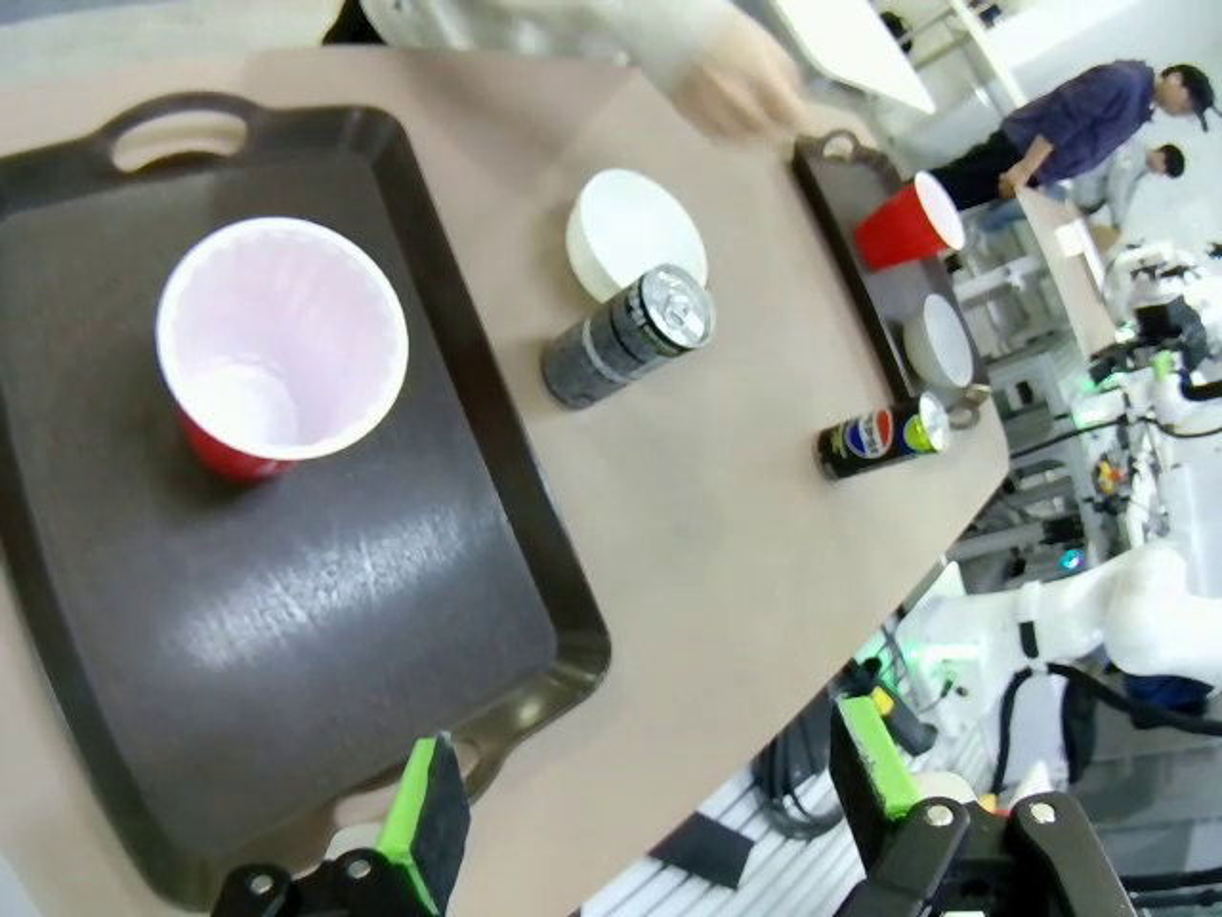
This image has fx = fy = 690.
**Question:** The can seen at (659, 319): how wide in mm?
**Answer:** 45 mm

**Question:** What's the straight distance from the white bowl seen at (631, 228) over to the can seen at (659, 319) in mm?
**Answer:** 134 mm

